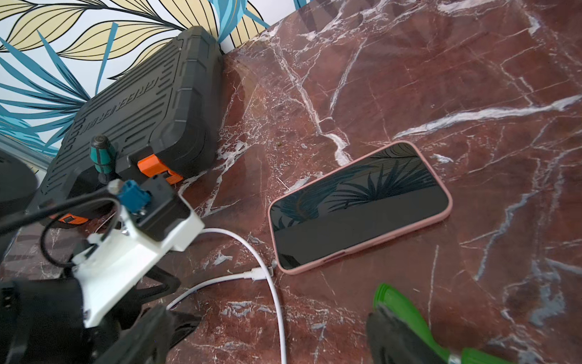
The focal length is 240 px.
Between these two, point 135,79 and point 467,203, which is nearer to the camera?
point 467,203

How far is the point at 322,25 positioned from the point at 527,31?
241 mm

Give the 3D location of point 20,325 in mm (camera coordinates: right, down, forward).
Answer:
(-151, 75, 119)

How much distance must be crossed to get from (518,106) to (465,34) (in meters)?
0.102

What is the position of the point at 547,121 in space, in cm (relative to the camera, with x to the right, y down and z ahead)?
(19.4, -4.3, 20.3)

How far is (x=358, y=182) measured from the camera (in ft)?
0.757

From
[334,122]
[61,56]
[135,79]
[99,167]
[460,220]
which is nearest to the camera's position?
[460,220]

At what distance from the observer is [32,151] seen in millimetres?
634

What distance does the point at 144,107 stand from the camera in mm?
348

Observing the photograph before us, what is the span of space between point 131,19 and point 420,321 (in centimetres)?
60.1

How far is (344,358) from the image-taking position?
0.183 metres

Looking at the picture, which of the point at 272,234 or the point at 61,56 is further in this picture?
the point at 61,56

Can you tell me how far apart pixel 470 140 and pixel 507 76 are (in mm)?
69

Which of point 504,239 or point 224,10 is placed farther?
point 224,10

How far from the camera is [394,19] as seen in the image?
323 millimetres

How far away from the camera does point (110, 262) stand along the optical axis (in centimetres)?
16.2

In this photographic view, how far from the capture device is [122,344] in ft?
0.220

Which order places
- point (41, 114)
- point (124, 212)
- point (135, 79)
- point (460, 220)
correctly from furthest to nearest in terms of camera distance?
1. point (41, 114)
2. point (135, 79)
3. point (460, 220)
4. point (124, 212)

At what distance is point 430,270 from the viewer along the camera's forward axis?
0.188 metres

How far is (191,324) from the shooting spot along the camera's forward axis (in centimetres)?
21.7

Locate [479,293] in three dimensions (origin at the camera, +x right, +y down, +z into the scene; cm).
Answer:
(12.3, 6.9, 17.2)

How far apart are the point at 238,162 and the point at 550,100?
0.300 meters

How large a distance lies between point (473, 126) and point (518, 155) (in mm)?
38
